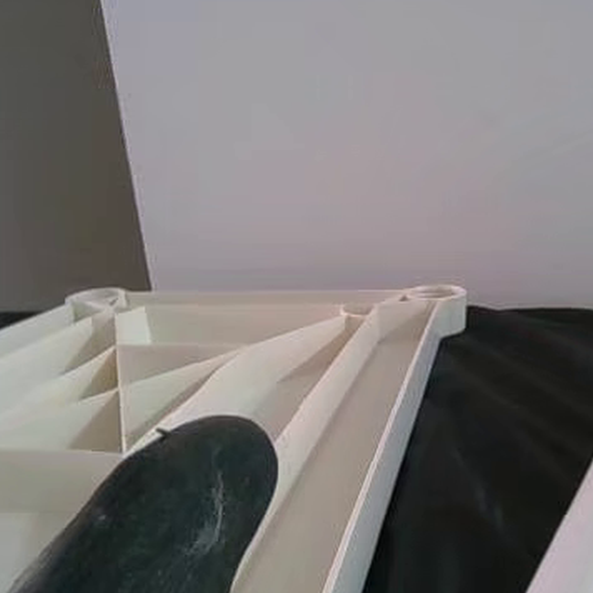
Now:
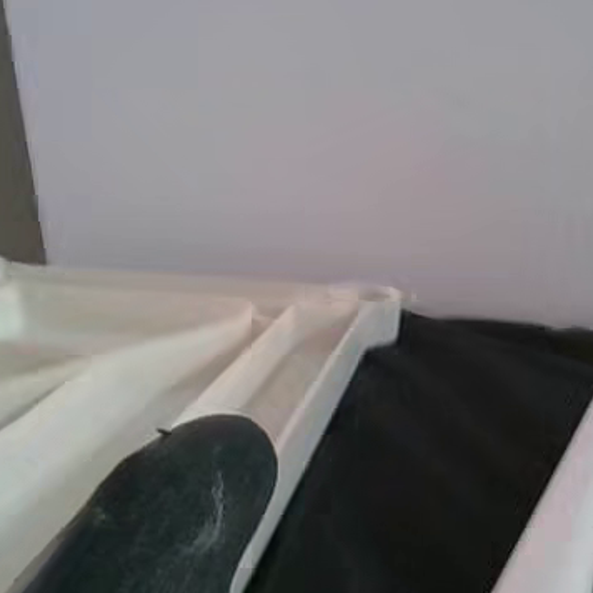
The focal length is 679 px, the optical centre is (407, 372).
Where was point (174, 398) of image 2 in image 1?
[297, 383]
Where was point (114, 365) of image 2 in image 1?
[247, 357]
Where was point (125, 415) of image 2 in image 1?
[267, 392]
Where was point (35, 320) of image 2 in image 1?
[163, 332]
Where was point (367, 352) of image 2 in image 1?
[443, 340]
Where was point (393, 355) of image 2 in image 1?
[466, 341]
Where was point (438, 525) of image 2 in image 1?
[531, 452]
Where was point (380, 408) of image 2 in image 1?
[465, 378]
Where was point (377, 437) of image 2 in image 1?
[467, 398]
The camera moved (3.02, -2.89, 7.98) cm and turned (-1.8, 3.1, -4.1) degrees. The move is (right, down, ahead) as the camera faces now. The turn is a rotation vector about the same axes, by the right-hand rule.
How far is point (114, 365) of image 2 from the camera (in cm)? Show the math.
Same point in image 1: (247, 357)
Lens distortion: small
Corrected for the turn = (247, 357) rotated by (1.8, -3.1, 4.1) degrees = (210, 322)
Shift in x = 210 - 114 = 96 px
Pixels from centre = 210 - 407 = -197 px
Depth = (focal length * move right - pixels from centre * move ahead) / shift = (679 * 3.02 - (-197) * 7.98) / 96 = (2050.58 - (-1572.06)) / 96 = 3622.64 / 96 = 37.7 cm
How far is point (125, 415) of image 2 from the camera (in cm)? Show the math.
Same point in image 1: (267, 392)
Lens distortion: small
Corrected for the turn = (267, 392) rotated by (1.8, -3.1, 4.1) degrees = (228, 359)
Shift in x = 228 - 125 = 103 px
Pixels from centre = 228 - 407 = -179 px
Depth = (focal length * move right - pixels from centre * move ahead) / shift = (679 * 3.02 - (-179) * 7.98) / 103 = (2050.58 - (-1428.42)) / 103 = 3479 / 103 = 33.8 cm
